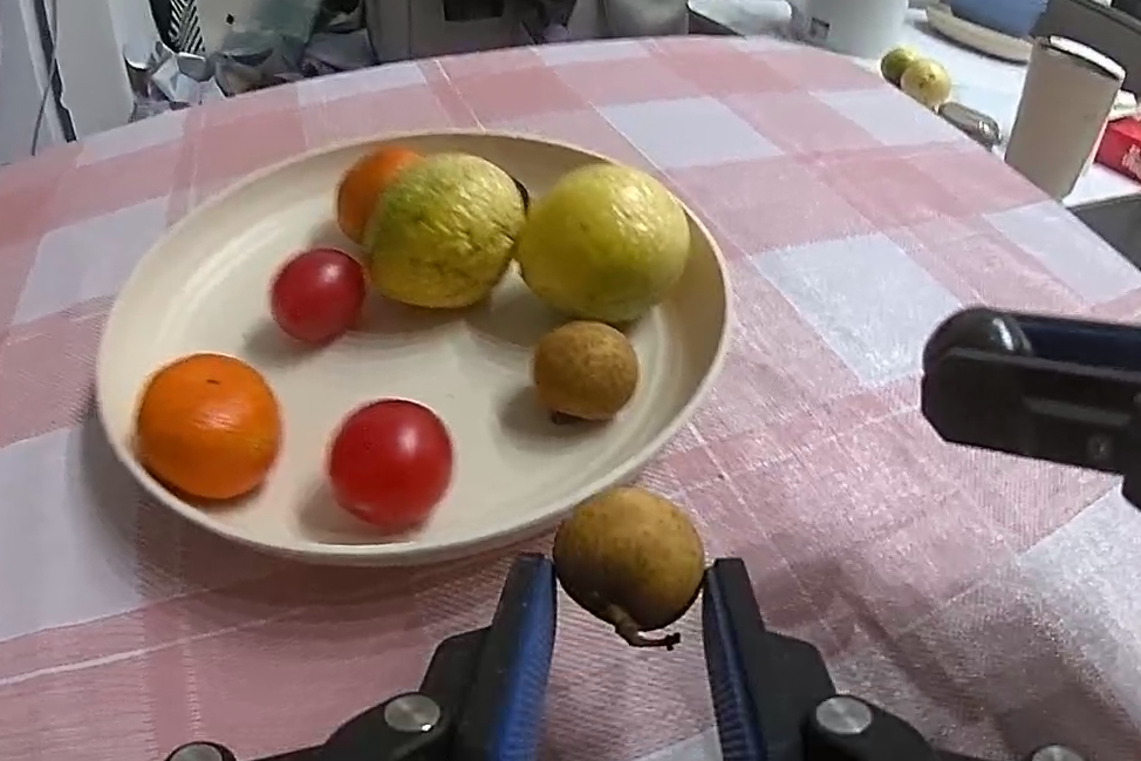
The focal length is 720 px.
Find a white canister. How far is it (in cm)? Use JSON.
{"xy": [1073, 86], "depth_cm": 57.5}
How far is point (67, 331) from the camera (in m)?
0.256
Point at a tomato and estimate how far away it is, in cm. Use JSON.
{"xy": [390, 452], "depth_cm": 18.8}
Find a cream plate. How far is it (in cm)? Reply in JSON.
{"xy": [195, 292], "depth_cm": 26.0}
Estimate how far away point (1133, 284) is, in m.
0.363
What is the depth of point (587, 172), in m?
0.253
